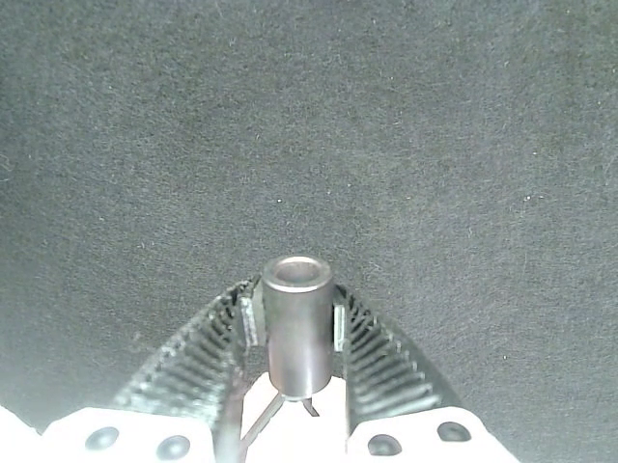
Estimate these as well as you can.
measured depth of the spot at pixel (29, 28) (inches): 6.4
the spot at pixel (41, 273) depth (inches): 8.4
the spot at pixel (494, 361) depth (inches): 9.1
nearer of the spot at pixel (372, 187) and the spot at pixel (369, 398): spot at pixel (369, 398)
